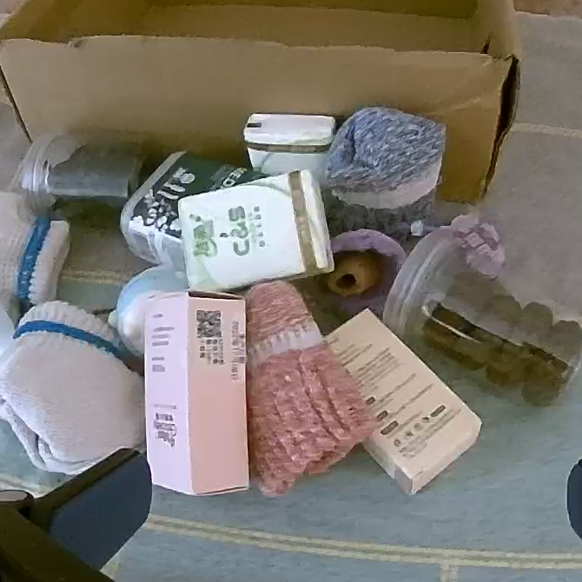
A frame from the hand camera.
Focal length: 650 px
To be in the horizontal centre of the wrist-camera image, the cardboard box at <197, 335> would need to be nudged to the right.
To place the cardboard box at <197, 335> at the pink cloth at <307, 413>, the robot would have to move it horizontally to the right in the image.
